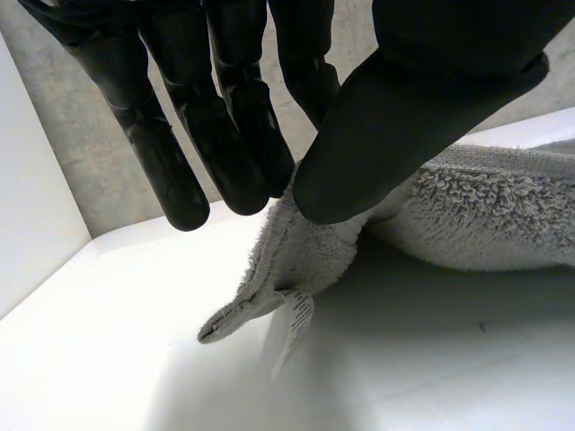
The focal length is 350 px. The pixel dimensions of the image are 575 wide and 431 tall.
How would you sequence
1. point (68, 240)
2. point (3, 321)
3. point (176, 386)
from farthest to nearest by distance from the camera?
point (68, 240) > point (3, 321) > point (176, 386)

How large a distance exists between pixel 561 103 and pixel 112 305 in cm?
89.2

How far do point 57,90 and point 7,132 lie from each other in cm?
12.8

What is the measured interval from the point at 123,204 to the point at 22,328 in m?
0.324

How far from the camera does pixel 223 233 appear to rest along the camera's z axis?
49.2 centimetres

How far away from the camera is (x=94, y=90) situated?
592 mm

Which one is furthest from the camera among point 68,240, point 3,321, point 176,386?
point 68,240

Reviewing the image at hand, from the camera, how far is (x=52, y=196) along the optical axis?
55.7 cm

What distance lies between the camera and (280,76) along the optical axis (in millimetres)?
630

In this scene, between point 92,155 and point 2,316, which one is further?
point 92,155

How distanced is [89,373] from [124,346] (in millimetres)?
32

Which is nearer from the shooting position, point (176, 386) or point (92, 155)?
point (176, 386)

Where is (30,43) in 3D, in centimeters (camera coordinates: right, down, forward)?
(-41.3, -28.0, 55.9)

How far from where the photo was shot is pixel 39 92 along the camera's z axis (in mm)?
580

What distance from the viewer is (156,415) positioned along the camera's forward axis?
228 millimetres

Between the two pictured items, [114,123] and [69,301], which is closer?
[69,301]

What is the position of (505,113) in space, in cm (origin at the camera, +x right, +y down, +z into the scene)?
(44.0, -21.3, 70.9)

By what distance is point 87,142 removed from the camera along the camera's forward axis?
2.008 ft

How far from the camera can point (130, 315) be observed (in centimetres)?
33.8

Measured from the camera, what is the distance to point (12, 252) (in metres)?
0.435

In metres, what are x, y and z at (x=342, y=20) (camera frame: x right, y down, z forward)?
(0.096, -0.351, 0.619)

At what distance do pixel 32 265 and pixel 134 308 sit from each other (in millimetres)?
219

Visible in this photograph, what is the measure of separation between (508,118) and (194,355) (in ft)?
2.463
